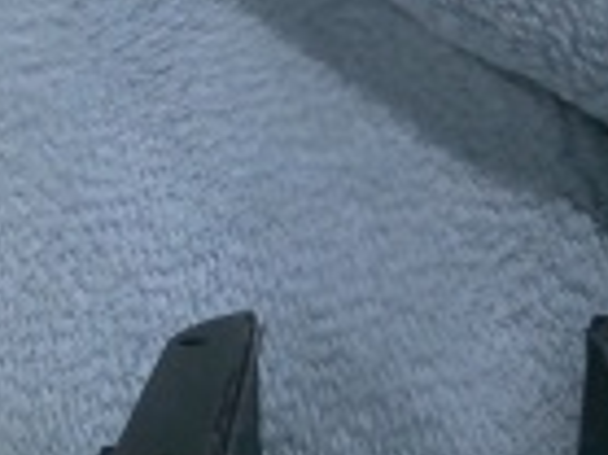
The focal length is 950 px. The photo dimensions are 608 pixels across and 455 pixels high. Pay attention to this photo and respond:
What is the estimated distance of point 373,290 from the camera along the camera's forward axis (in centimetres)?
11.7

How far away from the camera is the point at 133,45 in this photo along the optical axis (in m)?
0.148

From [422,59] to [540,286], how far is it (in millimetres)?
43

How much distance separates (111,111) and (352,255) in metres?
0.043

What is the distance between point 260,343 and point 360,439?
1.7 centimetres

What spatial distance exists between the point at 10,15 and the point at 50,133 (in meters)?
0.025

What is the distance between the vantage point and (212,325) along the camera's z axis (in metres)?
0.103

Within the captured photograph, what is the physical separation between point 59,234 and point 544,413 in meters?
0.065

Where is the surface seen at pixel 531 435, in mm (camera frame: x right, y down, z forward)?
(25, 23, 103)

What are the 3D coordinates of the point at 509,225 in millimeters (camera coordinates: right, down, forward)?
(27, 0, 122)

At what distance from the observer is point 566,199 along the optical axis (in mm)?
124

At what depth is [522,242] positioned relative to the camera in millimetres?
120

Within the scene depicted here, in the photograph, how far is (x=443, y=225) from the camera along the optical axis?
0.406ft

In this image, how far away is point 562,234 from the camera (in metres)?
0.120

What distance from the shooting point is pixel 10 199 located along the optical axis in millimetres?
128

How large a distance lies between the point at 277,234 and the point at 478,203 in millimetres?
27

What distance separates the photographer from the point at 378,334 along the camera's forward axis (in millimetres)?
112

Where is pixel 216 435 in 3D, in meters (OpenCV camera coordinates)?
(-0.007, 0.018, 0.080)
